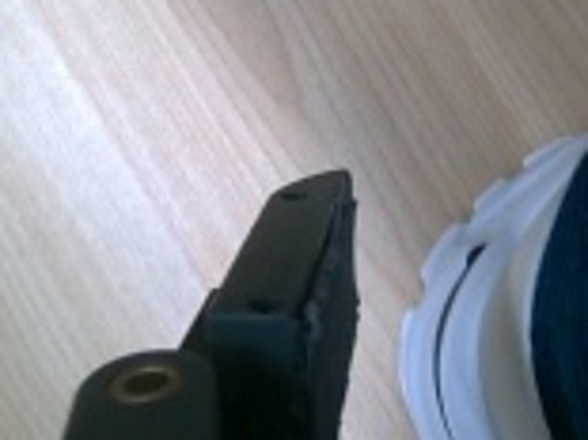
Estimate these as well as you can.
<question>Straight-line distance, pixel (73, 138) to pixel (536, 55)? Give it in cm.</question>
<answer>Just about 10.5cm.</answer>
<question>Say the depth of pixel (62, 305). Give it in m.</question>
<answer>Estimated at 0.195m.</answer>
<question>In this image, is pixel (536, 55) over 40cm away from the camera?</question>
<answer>nope</answer>
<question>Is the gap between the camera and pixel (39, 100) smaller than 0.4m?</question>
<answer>yep</answer>
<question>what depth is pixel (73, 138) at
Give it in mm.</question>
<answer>It's about 196mm away.</answer>
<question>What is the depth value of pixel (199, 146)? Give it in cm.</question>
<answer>I'd estimate 18.9cm.</answer>
